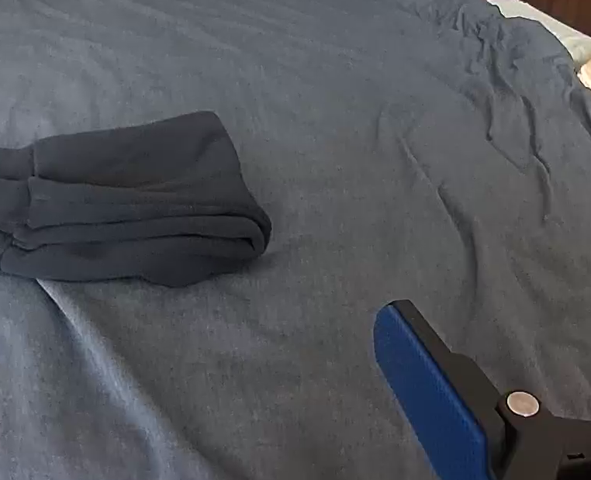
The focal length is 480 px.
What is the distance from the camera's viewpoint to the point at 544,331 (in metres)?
0.375

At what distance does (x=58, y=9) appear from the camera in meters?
0.949

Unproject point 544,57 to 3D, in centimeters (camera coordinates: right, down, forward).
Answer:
(56.8, -36.1, 89.1)

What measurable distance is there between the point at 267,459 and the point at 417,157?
43.5 centimetres

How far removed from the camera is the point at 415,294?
0.392m

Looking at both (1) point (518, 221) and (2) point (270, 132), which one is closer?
(1) point (518, 221)

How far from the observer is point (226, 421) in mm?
258

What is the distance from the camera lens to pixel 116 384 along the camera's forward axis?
26.1cm

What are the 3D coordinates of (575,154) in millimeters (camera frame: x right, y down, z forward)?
(441, -109, 639)

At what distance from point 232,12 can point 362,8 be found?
36.7cm

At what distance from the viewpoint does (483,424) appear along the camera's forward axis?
0.240 ft

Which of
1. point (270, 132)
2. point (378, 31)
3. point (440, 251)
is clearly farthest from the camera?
point (378, 31)

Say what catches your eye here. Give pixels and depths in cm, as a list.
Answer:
- blue-grey duvet (343,109): 66.1 cm
- folded dark sweatpants (102,205): 35.3 cm

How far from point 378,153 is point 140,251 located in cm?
33.5

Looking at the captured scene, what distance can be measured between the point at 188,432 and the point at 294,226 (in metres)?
0.241

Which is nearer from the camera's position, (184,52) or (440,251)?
(440,251)

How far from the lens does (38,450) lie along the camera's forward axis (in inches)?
8.70

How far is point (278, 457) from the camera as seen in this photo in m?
0.247
